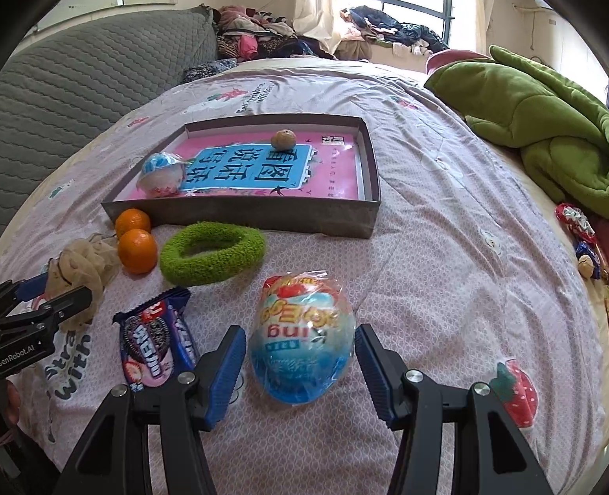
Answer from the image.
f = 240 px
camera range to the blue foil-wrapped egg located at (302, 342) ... 95 mm
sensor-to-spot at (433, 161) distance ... 279 mm
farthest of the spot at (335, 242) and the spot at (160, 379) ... the spot at (335, 242)
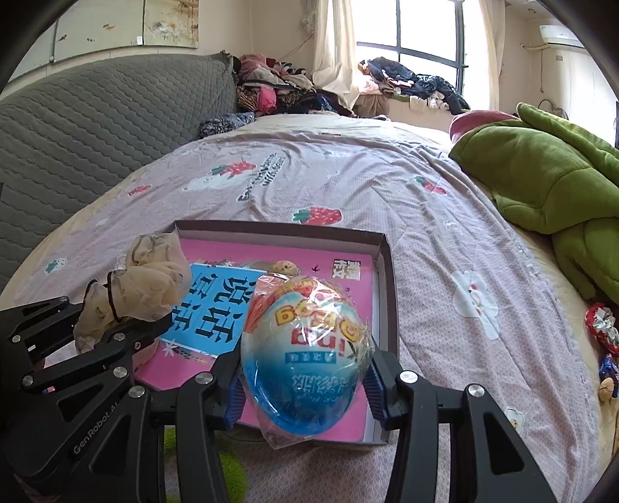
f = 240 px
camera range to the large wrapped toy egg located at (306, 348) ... 79 mm
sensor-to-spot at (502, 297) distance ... 216 mm
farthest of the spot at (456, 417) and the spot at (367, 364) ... the spot at (367, 364)
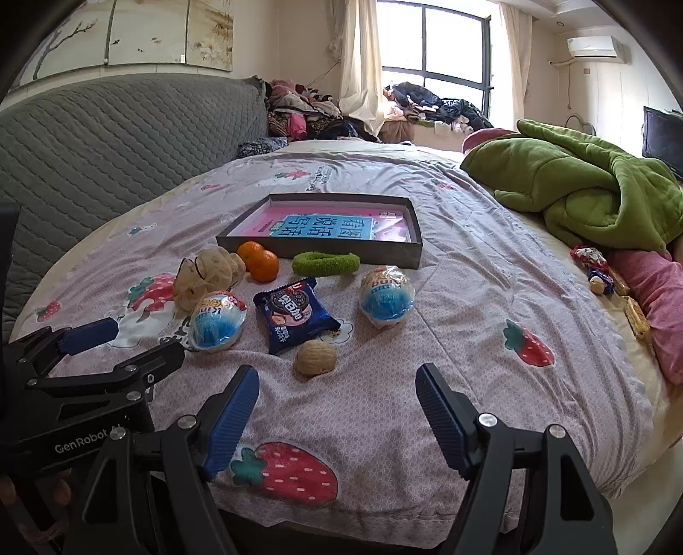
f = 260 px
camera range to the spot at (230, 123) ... 1151 mm
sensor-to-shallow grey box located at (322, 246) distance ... 340 mm
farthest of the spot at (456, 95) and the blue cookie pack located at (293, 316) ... the spot at (456, 95)
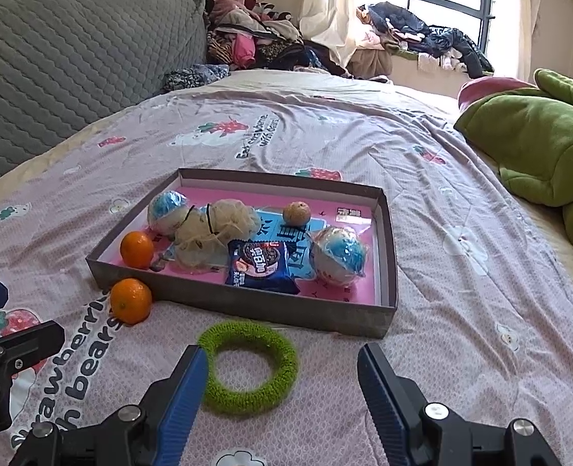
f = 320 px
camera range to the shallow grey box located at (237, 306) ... 256 mm
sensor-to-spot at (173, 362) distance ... 213 mm
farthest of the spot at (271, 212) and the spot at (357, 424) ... the spot at (271, 212)
